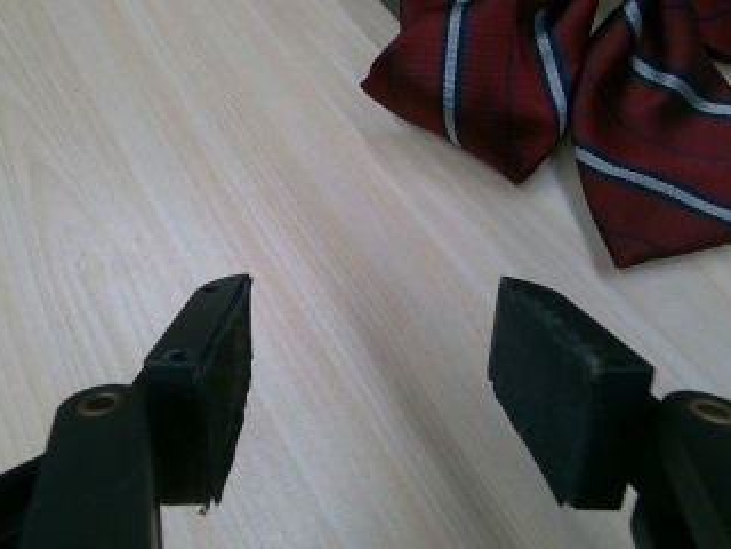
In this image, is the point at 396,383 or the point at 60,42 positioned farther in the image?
the point at 60,42

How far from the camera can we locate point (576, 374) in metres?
0.07

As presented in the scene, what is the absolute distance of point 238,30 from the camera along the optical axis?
8.20 inches

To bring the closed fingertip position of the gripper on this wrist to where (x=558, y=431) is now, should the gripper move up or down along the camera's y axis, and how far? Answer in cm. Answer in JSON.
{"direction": "down", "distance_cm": 1.8}

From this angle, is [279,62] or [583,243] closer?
[583,243]

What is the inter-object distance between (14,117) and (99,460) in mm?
223

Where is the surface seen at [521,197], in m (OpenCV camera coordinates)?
(0.054, -0.027, 0.178)

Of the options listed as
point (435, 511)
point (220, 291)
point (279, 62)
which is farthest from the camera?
point (279, 62)

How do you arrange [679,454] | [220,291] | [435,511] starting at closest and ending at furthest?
[679,454] → [220,291] → [435,511]

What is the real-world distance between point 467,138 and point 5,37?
225mm

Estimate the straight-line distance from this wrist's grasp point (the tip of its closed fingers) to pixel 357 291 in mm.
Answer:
64

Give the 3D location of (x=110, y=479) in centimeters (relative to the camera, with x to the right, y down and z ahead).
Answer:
(-2.8, 2.2, 5.2)

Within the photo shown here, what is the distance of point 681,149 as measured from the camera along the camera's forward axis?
0.17 meters

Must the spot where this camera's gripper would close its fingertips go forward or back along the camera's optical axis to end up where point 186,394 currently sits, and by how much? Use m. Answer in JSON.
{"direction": "back", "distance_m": 0.046}

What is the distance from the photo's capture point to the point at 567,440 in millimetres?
78

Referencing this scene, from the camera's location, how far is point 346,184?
18.7 cm

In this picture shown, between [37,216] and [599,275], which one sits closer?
[599,275]

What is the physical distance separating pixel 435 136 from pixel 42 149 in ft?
0.55

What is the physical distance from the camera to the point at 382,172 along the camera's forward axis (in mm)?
186

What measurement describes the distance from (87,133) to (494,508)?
214 mm

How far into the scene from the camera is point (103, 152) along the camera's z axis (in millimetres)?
202

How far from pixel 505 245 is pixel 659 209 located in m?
0.05

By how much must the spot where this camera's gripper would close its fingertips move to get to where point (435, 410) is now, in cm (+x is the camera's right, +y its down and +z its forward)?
(2.3, 3.8, 5.2)

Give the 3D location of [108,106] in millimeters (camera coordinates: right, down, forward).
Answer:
(-112, -73, 207)

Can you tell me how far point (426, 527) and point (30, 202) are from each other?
0.656ft

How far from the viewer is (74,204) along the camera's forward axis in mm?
197

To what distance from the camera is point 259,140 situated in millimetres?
195
